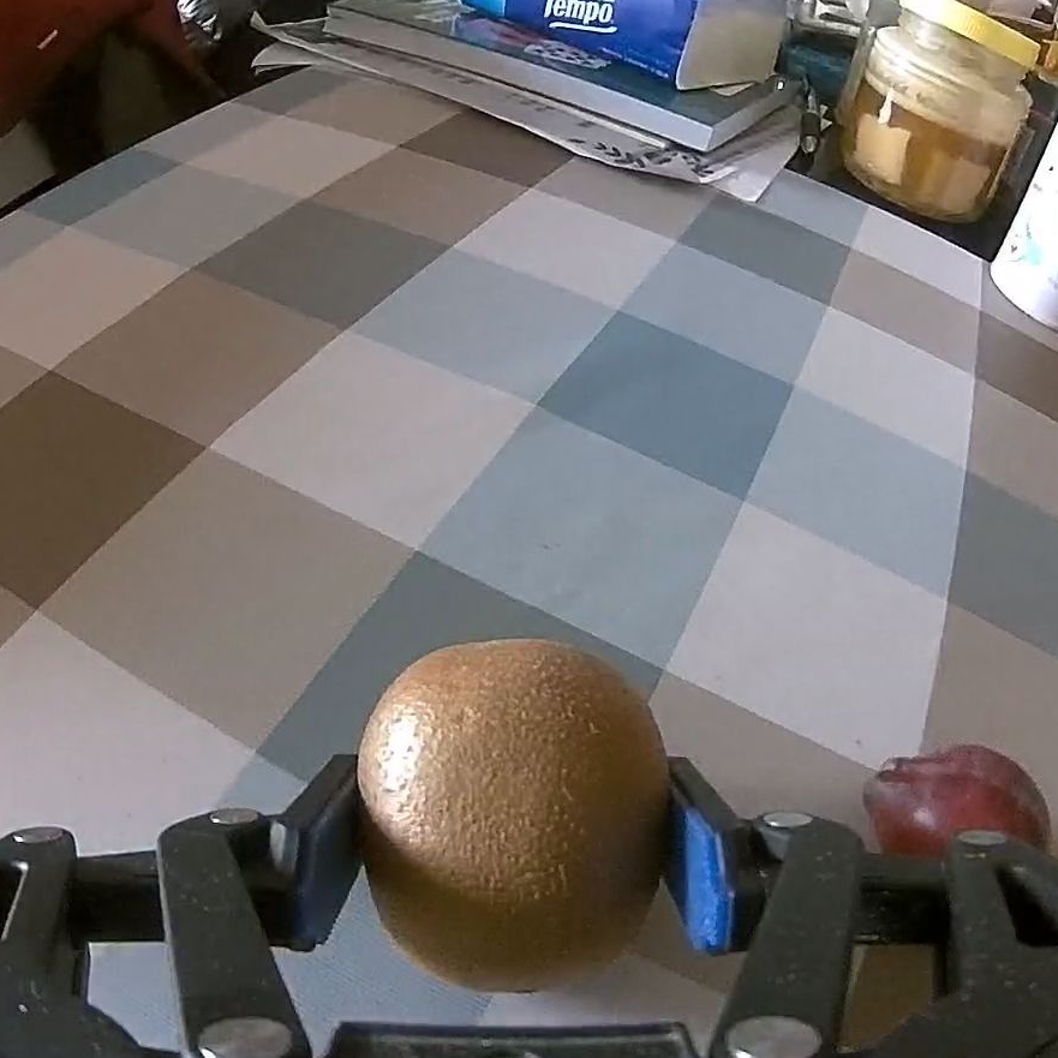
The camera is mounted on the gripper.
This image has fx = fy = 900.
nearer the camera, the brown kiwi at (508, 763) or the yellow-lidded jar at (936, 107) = The brown kiwi
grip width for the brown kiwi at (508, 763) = 4.3 cm
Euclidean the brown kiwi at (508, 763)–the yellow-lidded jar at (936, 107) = 40.2 cm
